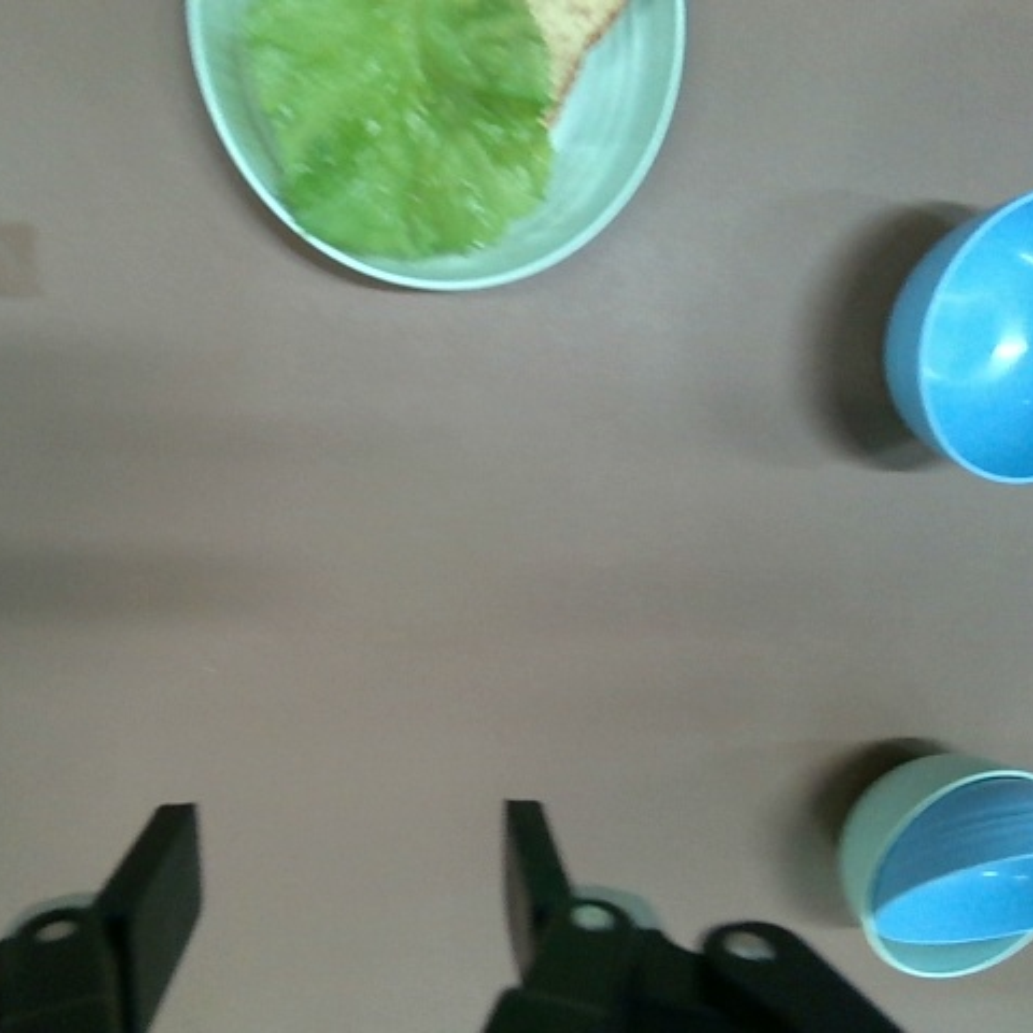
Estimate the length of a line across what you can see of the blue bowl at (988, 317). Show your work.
Real size ≈ 12.2 cm
Edges: (986, 214), (986, 476)
Apparent size = 476 − 214 = 262 px
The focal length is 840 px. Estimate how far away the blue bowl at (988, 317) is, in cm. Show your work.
Distance = focal length × real size / apparent size = 840 × 12.2 / 262 = 39.1 cm
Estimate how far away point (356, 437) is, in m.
0.39
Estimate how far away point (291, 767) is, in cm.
42.3
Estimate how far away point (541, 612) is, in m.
0.42
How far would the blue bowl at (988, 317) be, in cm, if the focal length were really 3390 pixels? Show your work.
Distance = focal length × real size / apparent size = 3390 × 12.2 / 262 = 157.9 cm
